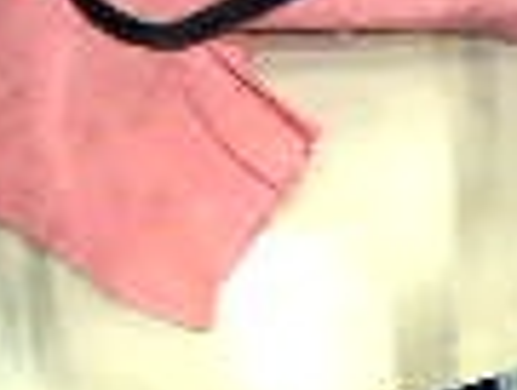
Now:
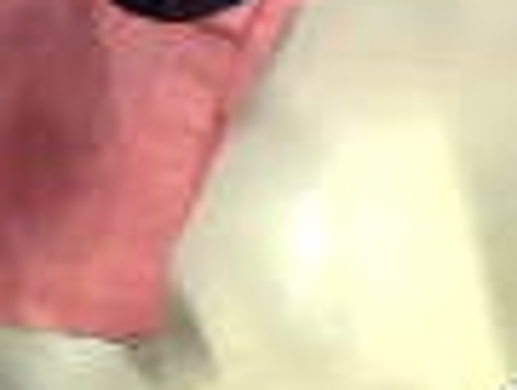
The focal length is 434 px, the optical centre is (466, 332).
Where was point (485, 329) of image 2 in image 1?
[385, 365]
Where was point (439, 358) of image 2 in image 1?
[355, 377]
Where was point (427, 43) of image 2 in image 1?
[374, 196]
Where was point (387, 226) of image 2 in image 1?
[336, 296]
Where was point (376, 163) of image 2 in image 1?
[335, 261]
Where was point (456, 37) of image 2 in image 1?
[391, 193]
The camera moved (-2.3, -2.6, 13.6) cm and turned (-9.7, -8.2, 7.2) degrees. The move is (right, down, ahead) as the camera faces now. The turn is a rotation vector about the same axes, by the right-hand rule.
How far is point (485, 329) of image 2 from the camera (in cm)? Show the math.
In image 1: (385, 365)
Lens distortion: small
Without the rotation = (385, 365) rotated by (9.7, 8.2, -7.2) degrees = (448, 297)
Disparity in x = 448 - 485 = -37 px
Pixels from centre = 448 - 466 = -18 px
Depth = (focal length × move right - pixels from centre × move ahead) / disparity = (434 × (-2.3) - (-18) × 13.6) / (-37) = (-998.2 - (-244.8)) / (-37) = -753.4 / (-37) = 20.4 cm
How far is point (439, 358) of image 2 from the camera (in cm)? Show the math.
In image 1: (355, 377)
Lens distortion: small
Without the rotation = (355, 377) rotated by (9.7, 8.2, -7.2) degrees = (421, 313)
Disparity in y = 313 - 358 = -45 px
Pixels from centre = 313 - 332 = -19 px
Depth = (focal length × move down - pixels from centre × move ahead) / disparity = (434 × (-2.6) - (-19) × 13.6) / (-45) = (-1128.4 - (-258.4)) / (-45) = -870 / (-45) = 19.3 cm
